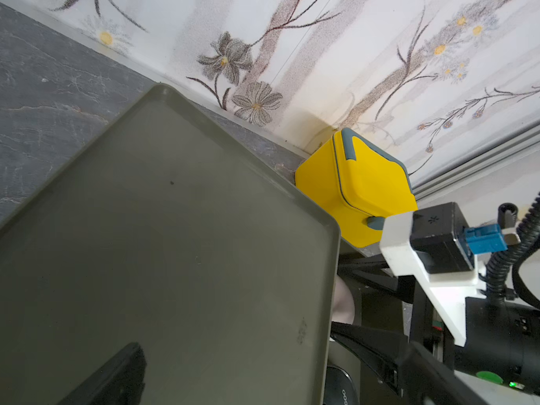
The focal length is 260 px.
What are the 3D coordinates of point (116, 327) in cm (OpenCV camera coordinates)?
(-7.6, 5.8, 13.0)

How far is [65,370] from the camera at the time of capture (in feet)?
0.372

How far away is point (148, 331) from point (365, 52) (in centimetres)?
55.6

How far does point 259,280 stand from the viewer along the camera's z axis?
18.8 cm

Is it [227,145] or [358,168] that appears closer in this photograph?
[227,145]

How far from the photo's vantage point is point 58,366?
0.371 ft

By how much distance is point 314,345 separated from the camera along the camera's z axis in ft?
0.627

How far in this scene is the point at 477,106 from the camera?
24.71 inches

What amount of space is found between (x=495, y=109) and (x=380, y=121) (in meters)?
0.273

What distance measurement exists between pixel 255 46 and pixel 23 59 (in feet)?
1.120

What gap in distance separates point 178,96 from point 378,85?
50.1 centimetres

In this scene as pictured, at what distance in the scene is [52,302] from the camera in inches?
4.72

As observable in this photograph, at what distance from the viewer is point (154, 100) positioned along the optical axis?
19.8 cm

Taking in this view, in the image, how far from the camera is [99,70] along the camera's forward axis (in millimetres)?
418

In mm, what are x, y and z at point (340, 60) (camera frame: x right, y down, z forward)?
(138, -258, 519)

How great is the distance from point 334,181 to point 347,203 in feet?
0.156

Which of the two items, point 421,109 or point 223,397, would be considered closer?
point 223,397

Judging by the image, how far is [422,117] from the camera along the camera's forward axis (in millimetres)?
651

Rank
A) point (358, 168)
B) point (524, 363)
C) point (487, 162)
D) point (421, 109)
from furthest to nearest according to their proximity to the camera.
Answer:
point (487, 162), point (421, 109), point (358, 168), point (524, 363)

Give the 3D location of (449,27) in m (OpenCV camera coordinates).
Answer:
(0.322, -0.295, 0.480)

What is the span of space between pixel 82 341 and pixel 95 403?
6.6 cm

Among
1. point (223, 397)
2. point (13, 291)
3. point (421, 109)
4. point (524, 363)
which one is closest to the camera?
point (13, 291)

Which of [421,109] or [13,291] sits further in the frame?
[421,109]
